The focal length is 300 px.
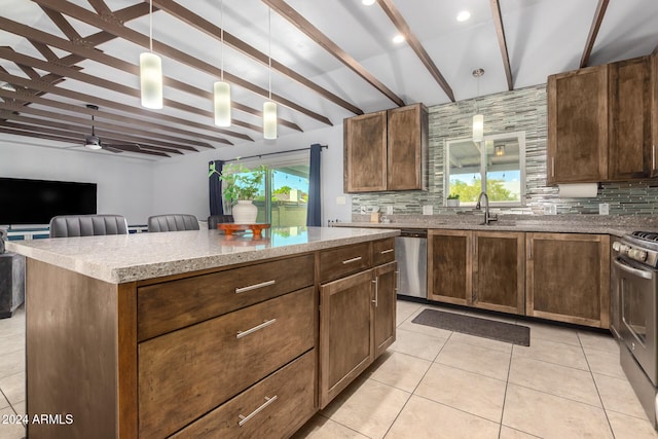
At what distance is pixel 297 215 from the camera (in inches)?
215

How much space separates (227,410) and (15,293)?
11.4 feet

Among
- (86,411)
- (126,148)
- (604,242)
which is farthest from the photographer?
(126,148)

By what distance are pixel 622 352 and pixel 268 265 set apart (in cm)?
242

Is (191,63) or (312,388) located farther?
(191,63)

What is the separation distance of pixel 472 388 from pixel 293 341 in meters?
1.25

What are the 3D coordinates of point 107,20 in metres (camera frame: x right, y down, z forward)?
(-1.60, -1.44, 2.18)

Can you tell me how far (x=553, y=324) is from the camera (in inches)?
113

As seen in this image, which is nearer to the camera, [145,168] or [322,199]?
[322,199]

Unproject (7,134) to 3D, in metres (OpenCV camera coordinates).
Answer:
(-5.69, -1.51, 5.37)

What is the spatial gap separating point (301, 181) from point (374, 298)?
378 centimetres

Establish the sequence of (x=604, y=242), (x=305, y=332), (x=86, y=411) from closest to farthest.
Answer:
1. (x=86, y=411)
2. (x=305, y=332)
3. (x=604, y=242)

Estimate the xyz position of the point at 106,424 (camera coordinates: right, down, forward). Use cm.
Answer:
(-61, 56, 83)

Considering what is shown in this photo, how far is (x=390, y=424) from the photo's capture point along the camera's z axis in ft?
5.01

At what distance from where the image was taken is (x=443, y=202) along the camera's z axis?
3.92 m

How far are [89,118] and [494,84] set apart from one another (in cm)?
572

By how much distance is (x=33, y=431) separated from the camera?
4.21ft

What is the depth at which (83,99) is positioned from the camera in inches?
142

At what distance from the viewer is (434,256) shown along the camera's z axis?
333 cm

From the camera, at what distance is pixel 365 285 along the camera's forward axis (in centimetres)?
181

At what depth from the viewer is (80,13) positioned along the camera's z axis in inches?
80.7

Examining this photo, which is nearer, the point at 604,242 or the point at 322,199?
the point at 604,242

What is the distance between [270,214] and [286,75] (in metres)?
3.08
